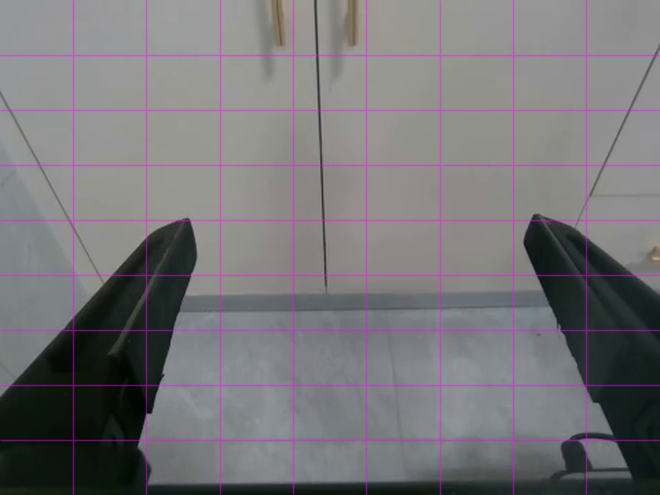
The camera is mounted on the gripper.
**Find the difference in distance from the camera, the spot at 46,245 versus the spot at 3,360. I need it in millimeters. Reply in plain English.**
Around 104mm, I think.

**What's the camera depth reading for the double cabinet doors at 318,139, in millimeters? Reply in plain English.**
Maybe 632mm.

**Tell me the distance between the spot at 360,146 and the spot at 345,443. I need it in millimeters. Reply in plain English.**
Around 512mm.

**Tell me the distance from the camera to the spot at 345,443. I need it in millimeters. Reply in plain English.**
The depth is 782mm.

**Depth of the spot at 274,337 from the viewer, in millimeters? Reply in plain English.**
I'd estimate 935mm.

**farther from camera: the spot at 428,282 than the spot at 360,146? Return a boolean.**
True

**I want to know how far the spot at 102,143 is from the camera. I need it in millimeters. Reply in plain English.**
Its depth is about 622mm.

